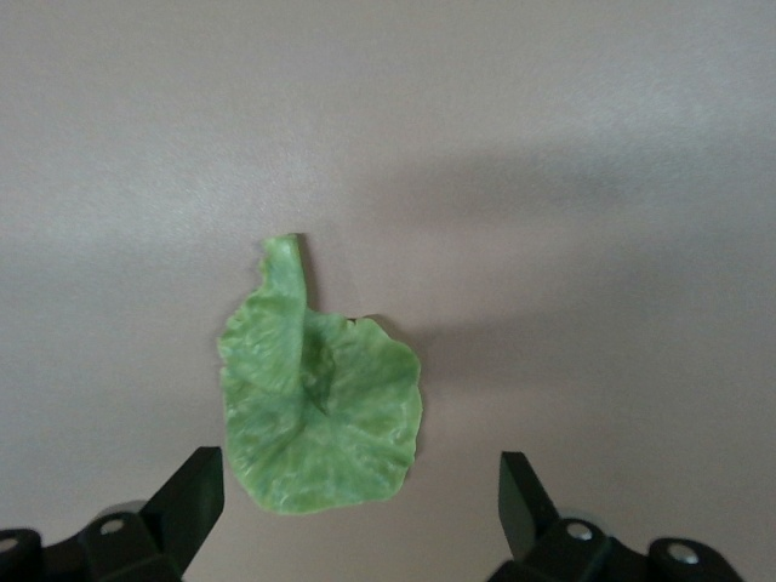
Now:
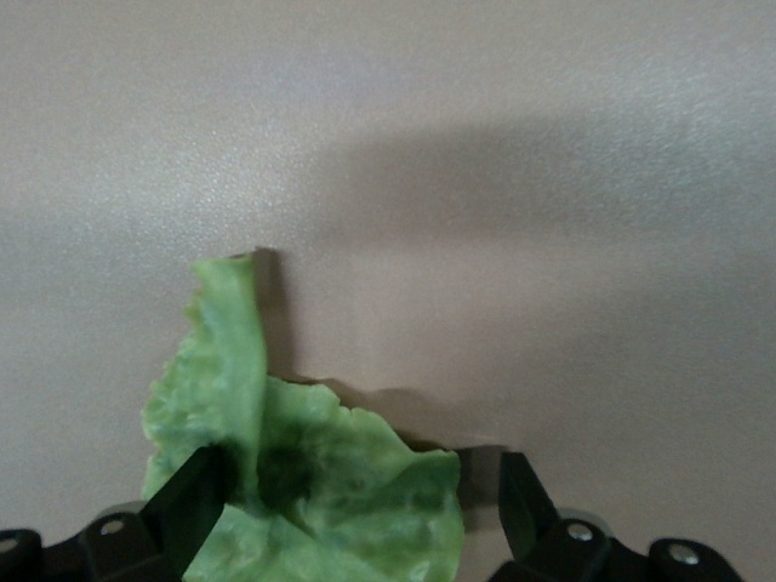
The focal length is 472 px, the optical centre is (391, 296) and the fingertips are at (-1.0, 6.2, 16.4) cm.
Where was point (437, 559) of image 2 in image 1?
[406, 424]
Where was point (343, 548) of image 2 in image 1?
[347, 423]
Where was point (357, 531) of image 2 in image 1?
[356, 411]
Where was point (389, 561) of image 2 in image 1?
[376, 428]
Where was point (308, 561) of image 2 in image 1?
[323, 432]
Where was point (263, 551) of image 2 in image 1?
[296, 424]
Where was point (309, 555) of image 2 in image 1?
[325, 429]
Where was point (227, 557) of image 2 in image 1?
[272, 426]
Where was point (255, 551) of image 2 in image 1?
[290, 423]
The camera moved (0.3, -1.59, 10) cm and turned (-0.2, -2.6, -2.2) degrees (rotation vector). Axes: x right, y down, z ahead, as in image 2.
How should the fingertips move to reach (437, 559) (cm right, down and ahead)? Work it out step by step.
In image 1: (406, 424)
Lens distortion: small
Corrected for the turn = (406, 424) rotated by (0.2, 2.6, 2.2) degrees = (423, 423)
Disparity in y = 423 − 559 = -136 px
Pixels from centre = 423 − 296 = 127 px
Depth = (focal length × move down − pixels from centre × move ahead) / disparity = (472 × (-1.59) − 127 × 10) / (-136) = (-750.48 − 1270) / (-136) = -2020.48 / (-136) = 14.9 cm
Right of the camera = (x − centre x) × depth / focal length = (437 − 391) × 14.9 / 472 = 1.5 cm
Down from the camera = (y − centre y) × depth / focal length = (559 − 296) × 14.9 / 472 = 8.3 cm
From the fingertips = (right, down, depth) − fingertips = (1.5, 8.3, 14.9) − (-1.0, 6.2, 16.4) = (2.5, 2.1, -1.5) cm
Between the fingers? no
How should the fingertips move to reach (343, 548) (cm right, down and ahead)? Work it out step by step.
In image 1: (347, 423)
Lens distortion: small
Corrected for the turn = (347, 423) rotated by (0.2, 2.6, 2.2) degrees = (364, 419)
Disparity in y = 419 − 548 = -129 px
Pixels from centre = 419 − 296 = 123 px
Depth = (focal length × move down − pixels from centre × move ahead) / disparity = (472 × (-1.59) − 123 × 10) / (-129) = (-750.48 − 1230) / (-129) = -1980.48 / (-129) = 15.4 cm
Right of the camera = (x − centre x) × depth / focal length = (343 − 391) × 15.4 / 472 = -1.6 cm
Down from the camera = (y − centre y) × depth / focal length = (548 − 296) × 15.4 / 472 = 8.2 cm
From the fingertips = (right, down, depth) − fingertips = (-1.6, 8.2, 15.4) − (-1.0, 6.2, 16.4) = (-0.6, 2.0, -1.0) cm
Between the fingers? no
